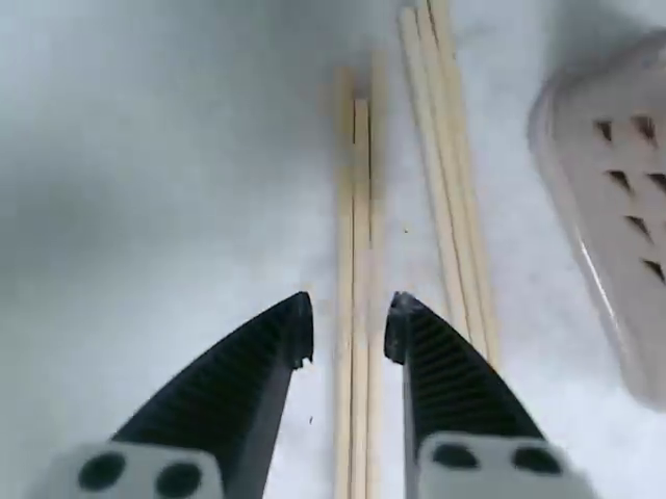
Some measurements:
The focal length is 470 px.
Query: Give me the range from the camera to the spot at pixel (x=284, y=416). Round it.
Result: 17 centimetres
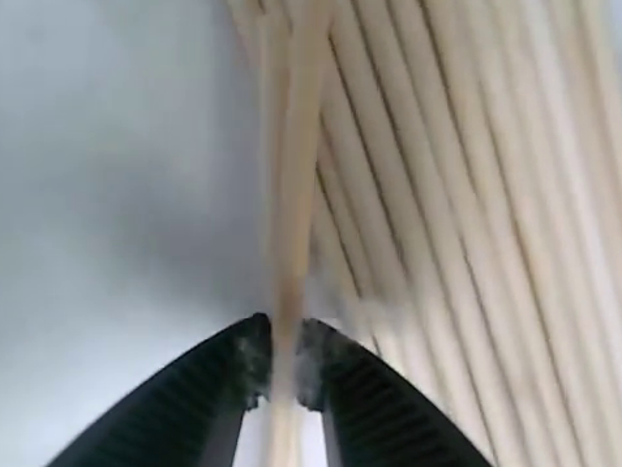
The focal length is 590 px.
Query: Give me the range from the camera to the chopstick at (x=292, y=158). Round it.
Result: 12 centimetres
